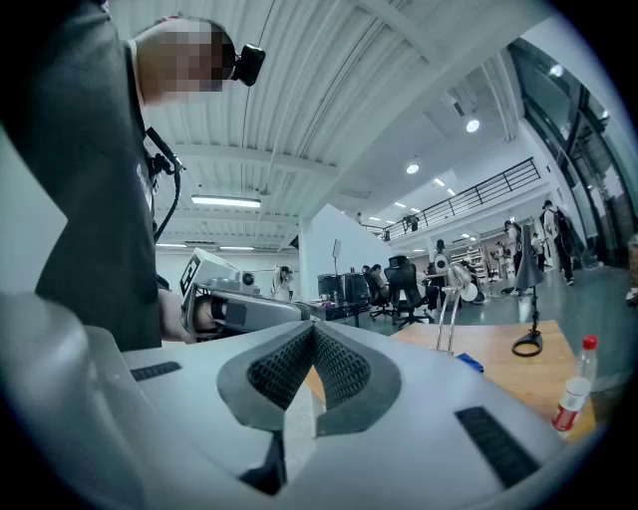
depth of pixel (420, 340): 0.71m.
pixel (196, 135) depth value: 1.28m.
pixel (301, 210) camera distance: 3.60m.
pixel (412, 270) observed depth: 2.18m.
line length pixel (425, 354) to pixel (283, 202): 3.43m.
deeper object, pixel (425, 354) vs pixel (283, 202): Pixel (283, 202).
